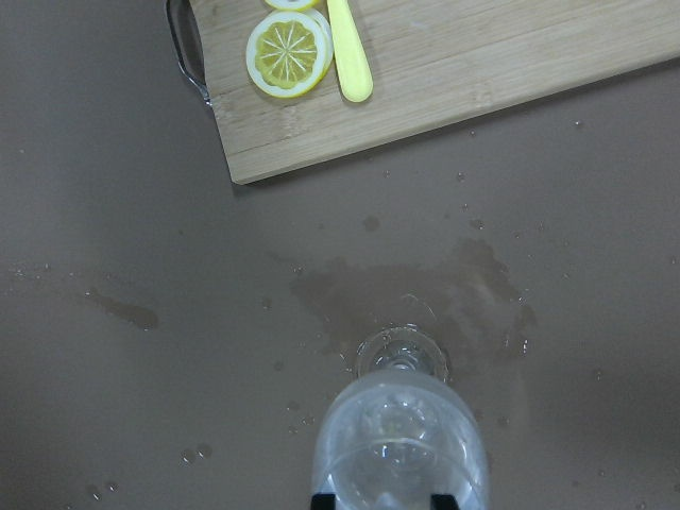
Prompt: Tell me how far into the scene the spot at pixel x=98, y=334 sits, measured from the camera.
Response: The range from the camera to the spot at pixel x=98, y=334 is 0.397 m.

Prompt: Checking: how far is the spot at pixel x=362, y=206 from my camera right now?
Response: The photo places the spot at pixel x=362, y=206 at a depth of 0.365 m.

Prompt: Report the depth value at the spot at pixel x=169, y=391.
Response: From the viewpoint of this photo, the spot at pixel x=169, y=391 is 0.391 m away.

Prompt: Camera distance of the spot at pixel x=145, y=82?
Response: The spot at pixel x=145, y=82 has a depth from the camera of 0.382 m.

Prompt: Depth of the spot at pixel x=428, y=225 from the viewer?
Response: The spot at pixel x=428, y=225 lies at roughly 0.359 m from the camera.

